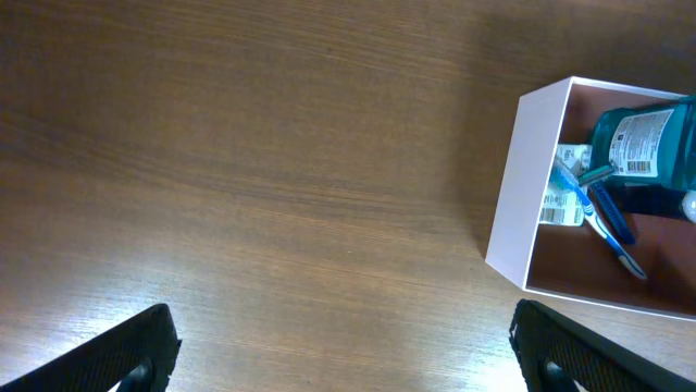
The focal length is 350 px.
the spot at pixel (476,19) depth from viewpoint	38.3 cm.
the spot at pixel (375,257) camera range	40.9 cm.
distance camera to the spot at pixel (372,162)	39.9 cm.
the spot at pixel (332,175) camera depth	40.1 cm.
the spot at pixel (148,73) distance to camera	39.4 cm.
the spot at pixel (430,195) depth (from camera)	40.1 cm.
